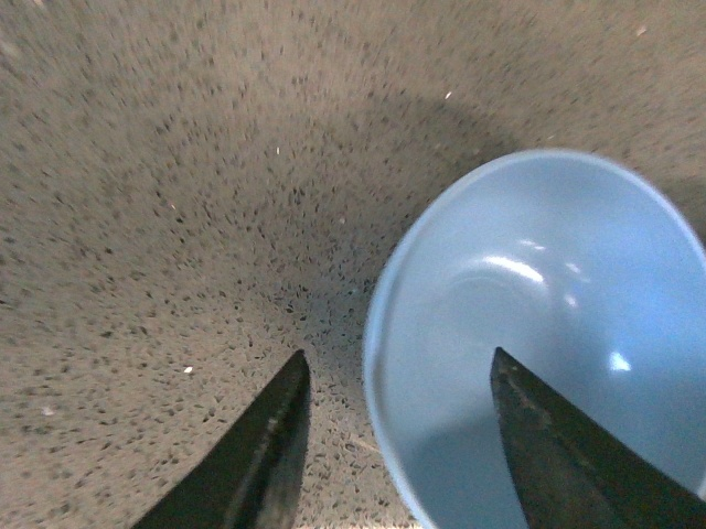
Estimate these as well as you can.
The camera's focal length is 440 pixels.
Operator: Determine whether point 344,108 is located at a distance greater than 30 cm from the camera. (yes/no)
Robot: no
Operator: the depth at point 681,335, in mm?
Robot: approximately 167 mm
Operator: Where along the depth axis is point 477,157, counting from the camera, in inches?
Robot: approximately 8.1 in
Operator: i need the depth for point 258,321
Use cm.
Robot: approximately 17.6 cm
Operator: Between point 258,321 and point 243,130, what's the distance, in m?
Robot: approximately 0.078 m
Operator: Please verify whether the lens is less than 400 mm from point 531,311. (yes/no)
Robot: yes
